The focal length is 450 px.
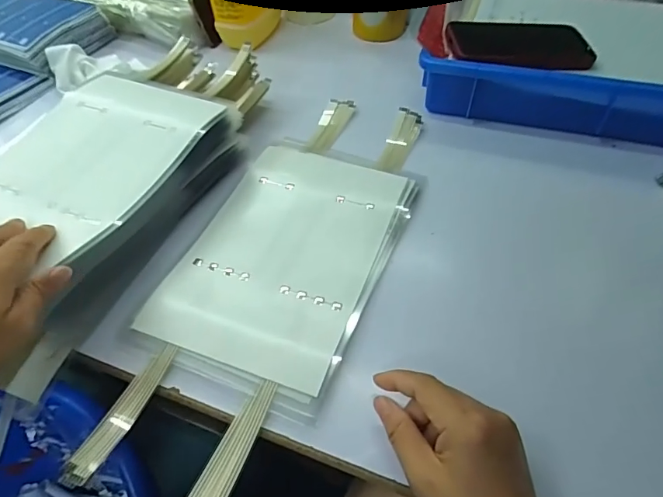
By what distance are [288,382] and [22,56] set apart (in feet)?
1.941

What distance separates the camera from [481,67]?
1.672 ft

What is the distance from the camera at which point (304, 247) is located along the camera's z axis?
0.442 m

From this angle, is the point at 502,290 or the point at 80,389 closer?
the point at 80,389

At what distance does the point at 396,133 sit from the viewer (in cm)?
55.4

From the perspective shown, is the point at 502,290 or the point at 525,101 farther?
the point at 502,290

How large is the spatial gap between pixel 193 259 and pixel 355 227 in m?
0.160

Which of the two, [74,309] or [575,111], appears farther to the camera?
[575,111]

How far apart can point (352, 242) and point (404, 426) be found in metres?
0.193

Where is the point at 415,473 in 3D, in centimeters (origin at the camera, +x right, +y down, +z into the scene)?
(5.2, 13.8, 27.7)

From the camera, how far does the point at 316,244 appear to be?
0.444 meters

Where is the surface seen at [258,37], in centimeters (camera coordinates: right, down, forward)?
(-11.4, -33.1, 70.7)

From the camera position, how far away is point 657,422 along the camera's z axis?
39.8 cm

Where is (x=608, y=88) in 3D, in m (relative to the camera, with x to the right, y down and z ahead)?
(0.301, -0.175, 0.491)

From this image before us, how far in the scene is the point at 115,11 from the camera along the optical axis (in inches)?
27.33

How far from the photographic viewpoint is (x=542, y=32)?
555 millimetres

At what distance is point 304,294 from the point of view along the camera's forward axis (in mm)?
401

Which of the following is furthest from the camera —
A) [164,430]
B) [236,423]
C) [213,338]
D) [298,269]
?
[164,430]

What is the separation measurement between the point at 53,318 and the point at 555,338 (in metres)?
0.518

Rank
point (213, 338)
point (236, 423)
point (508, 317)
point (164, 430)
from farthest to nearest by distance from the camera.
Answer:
point (508, 317) > point (164, 430) > point (213, 338) > point (236, 423)

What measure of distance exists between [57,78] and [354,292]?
53.9 cm

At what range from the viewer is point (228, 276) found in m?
0.415

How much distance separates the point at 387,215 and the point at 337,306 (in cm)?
11.9
